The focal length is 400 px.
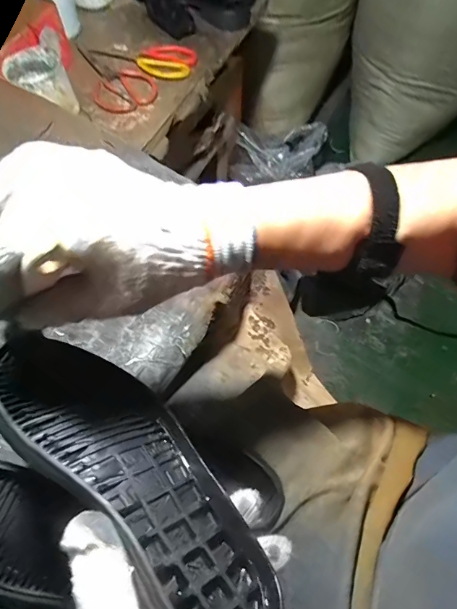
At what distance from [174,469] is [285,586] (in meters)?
0.22

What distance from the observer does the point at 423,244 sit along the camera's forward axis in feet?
0.94

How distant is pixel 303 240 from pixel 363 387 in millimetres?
794

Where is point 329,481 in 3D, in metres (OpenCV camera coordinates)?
(0.105, 0.185, 0.391)

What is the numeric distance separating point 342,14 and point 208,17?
1.946ft

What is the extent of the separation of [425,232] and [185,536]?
0.834ft

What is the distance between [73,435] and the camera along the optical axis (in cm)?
26.3

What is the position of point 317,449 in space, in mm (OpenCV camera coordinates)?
(97, 159, 413)

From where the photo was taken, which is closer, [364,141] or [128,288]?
[128,288]

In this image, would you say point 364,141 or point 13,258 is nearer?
point 13,258

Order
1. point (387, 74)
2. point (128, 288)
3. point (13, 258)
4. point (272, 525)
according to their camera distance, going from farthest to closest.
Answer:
point (387, 74), point (272, 525), point (128, 288), point (13, 258)

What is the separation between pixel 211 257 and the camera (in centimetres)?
26.5

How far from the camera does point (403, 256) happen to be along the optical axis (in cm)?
29.4

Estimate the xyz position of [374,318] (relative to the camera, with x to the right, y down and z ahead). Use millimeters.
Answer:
(406, 45, 1086)

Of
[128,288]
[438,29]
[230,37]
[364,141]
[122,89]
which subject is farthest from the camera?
[364,141]

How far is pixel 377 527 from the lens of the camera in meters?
0.34

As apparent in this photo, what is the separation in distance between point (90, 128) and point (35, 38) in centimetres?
19.6

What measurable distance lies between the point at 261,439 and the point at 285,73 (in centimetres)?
128.9

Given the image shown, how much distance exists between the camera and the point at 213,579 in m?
0.22

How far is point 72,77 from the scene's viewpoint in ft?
2.65

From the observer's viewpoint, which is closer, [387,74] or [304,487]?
[304,487]

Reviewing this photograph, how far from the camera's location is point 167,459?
0.27 metres

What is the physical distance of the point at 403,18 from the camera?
1.14 m
